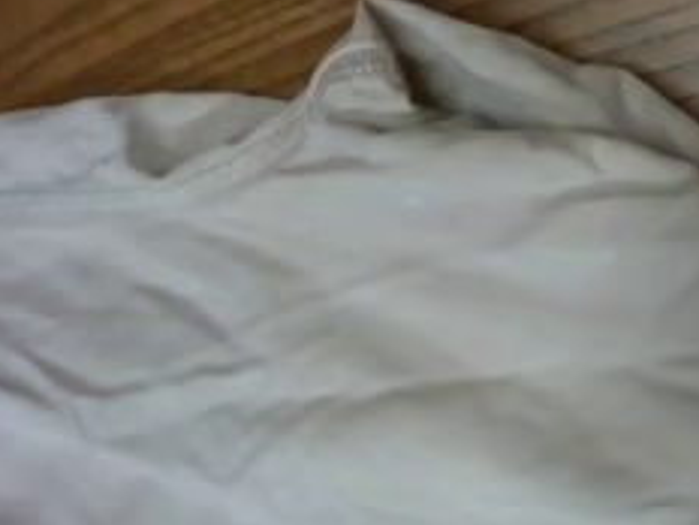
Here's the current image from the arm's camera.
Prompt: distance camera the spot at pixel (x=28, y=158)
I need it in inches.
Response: 14.8

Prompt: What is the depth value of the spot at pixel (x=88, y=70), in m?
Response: 0.378

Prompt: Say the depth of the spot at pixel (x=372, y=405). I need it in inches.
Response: 12.2

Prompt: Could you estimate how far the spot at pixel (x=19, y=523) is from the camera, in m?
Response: 0.424

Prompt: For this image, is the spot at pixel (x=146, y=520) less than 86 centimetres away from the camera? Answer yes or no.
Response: yes

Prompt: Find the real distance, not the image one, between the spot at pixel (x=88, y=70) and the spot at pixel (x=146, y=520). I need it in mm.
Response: 165

